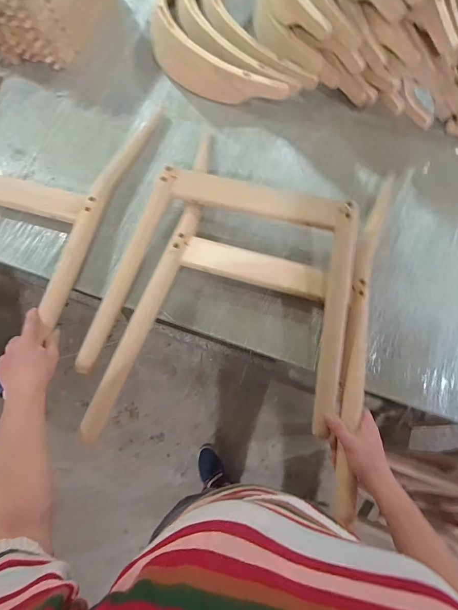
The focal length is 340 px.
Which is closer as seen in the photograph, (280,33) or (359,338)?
(359,338)

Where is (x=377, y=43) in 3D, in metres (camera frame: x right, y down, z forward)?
(0.322, -0.567, 0.739)

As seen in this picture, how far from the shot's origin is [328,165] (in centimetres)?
75.8

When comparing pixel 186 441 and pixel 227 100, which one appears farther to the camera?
pixel 186 441

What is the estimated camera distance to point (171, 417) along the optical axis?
52.38 inches

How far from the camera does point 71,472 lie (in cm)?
118.0

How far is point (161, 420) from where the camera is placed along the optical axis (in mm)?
1326

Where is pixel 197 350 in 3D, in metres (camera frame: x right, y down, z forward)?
(-0.129, 0.188, 1.406)

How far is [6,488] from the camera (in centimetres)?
37.0

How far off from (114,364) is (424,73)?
880mm

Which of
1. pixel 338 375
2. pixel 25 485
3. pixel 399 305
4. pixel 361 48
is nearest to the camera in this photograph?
pixel 25 485

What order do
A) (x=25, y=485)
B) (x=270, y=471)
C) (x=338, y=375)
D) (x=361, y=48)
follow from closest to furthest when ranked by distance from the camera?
1. (x=25, y=485)
2. (x=338, y=375)
3. (x=361, y=48)
4. (x=270, y=471)

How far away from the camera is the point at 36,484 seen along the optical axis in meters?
0.380

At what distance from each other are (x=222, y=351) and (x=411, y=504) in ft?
3.154

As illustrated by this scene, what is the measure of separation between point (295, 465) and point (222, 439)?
295 mm

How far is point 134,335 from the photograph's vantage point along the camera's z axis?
577 millimetres

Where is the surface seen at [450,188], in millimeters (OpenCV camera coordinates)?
(495, -260, 752)

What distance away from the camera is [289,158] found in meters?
0.770

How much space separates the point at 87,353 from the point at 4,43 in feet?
2.623

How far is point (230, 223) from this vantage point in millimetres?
706

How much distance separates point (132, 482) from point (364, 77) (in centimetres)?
139.8

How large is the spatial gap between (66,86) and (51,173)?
25.8 cm

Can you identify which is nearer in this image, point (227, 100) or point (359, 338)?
point (359, 338)
